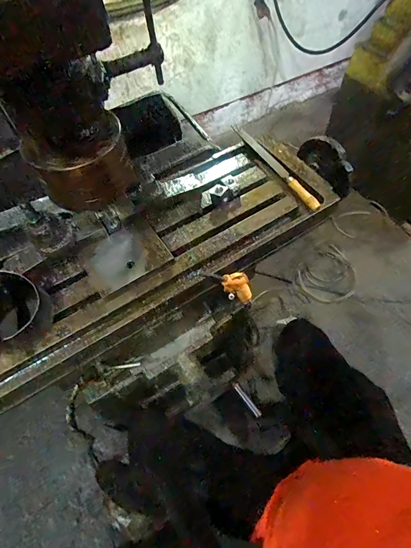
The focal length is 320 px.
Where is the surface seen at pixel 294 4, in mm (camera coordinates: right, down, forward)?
(467, -1420, 1674)

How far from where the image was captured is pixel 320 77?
220.7 cm

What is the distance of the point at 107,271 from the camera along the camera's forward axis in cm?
50.4

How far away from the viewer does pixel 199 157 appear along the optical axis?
2.122 ft

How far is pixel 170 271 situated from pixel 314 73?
229.0 cm

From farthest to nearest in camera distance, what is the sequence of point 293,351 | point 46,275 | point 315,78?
point 315,78 → point 293,351 → point 46,275

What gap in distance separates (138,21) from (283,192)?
1224mm

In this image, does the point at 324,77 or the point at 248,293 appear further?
the point at 324,77

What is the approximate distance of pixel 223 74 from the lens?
1.755m

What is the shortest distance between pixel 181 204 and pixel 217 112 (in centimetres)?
159.7

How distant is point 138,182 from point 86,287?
20.4 centimetres

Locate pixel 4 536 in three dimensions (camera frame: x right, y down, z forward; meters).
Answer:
(-0.640, 0.837, 1.013)

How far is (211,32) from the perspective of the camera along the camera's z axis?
5.070ft

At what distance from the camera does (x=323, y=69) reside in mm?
2178

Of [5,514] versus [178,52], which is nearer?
[5,514]

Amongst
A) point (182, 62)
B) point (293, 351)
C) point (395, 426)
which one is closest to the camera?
point (395, 426)

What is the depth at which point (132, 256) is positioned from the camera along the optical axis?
514 mm

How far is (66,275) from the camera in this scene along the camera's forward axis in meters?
0.531

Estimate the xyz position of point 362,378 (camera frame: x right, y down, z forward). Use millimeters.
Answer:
(315, 211, 637)

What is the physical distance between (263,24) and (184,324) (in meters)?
1.728

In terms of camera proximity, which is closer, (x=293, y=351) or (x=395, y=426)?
(x=395, y=426)

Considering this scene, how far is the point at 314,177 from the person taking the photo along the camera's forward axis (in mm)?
622

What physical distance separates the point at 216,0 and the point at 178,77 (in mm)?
355
